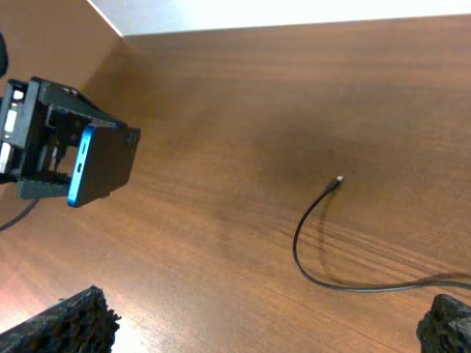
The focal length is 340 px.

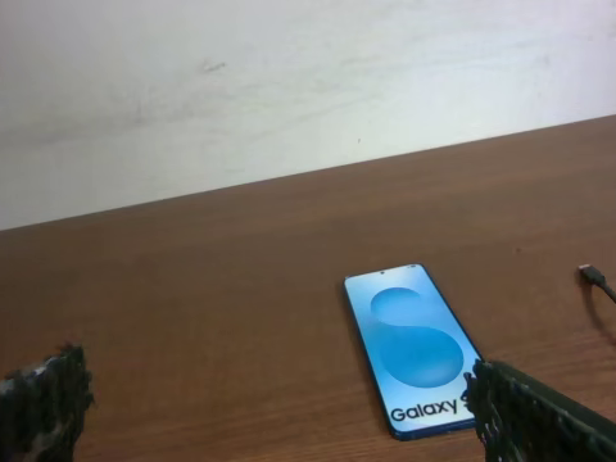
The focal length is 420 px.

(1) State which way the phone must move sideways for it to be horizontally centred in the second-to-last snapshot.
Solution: Right.
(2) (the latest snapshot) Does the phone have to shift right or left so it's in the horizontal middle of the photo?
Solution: Left.
